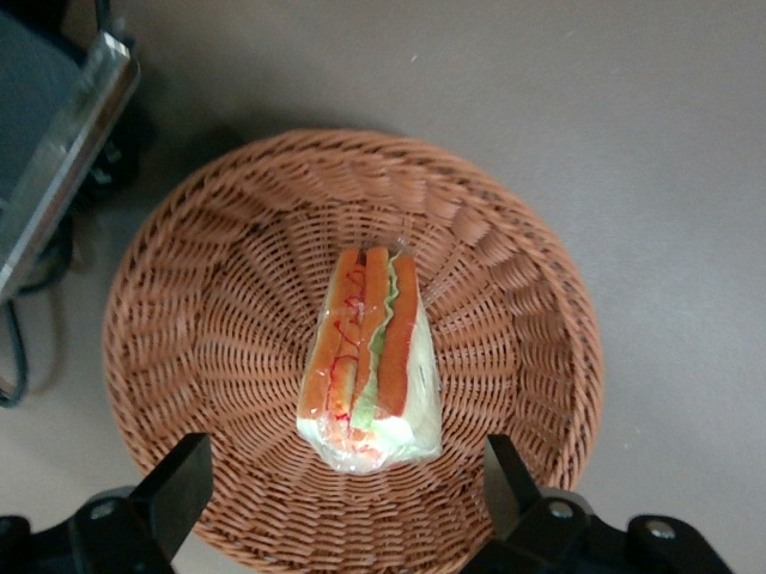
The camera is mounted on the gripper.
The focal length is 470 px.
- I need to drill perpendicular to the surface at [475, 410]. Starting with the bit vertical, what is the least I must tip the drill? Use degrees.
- 6 deg
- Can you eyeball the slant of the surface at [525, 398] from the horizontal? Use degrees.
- 60 deg
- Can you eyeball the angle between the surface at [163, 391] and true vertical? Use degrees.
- 30 deg
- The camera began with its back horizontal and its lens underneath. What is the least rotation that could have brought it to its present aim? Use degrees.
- 15 deg
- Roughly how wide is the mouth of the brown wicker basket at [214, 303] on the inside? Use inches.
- 10 in
